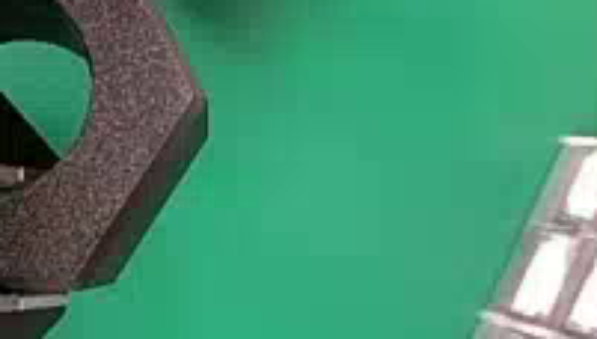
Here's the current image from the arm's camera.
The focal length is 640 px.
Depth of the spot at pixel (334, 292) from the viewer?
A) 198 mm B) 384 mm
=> B
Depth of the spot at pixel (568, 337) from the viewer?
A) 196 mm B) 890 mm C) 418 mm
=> C
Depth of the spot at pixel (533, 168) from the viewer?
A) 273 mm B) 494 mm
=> B
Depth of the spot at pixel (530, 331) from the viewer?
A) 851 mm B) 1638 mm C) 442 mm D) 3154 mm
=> C
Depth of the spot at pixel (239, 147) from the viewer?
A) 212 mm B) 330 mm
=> B
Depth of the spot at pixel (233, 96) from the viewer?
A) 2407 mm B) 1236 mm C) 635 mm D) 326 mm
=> D
